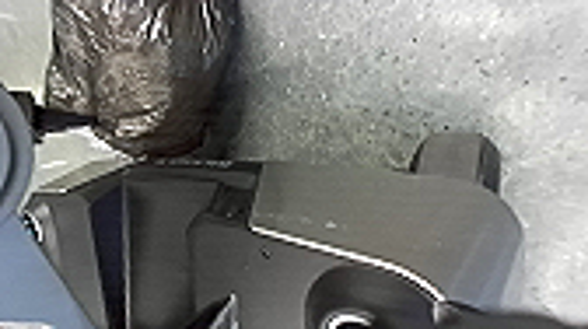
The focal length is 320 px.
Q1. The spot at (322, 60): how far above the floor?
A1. Its height is 0 mm.

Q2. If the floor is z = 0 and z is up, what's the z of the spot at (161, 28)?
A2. It's 152 mm up.

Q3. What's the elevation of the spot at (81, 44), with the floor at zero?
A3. Its height is 196 mm.

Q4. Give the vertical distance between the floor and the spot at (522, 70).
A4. Its height is 0 mm.

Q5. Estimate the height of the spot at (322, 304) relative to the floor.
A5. Its height is 279 mm.

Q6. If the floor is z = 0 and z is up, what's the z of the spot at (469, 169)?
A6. It's 106 mm up.

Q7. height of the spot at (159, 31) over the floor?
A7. It's 154 mm up.

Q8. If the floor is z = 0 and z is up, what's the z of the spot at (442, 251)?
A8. Its height is 240 mm.

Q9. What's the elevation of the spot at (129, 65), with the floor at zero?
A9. It's 173 mm up.

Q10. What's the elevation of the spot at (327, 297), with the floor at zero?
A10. It's 277 mm up.

